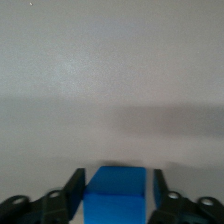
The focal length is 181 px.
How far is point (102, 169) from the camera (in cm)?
17.4
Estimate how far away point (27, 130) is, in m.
0.19
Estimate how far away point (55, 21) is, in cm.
17.0
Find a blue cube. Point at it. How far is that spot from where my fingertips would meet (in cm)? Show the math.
Where the fingertips would meet: at (120, 178), depth ≈ 16.4 cm
Blue cube: at (115, 196), depth ≈ 13.2 cm
Ahead = object depth − fingertip depth = 13.2 − 16.4 = -3.2 cm
Right of the fingertips ≈ -0.2 cm
Down from the fingertips ≈ 0.2 cm
Total distance = √(ahead² + right² + down²) = √((-3.2)² + (-0.2)² + 0.2²) = 3.2 cm
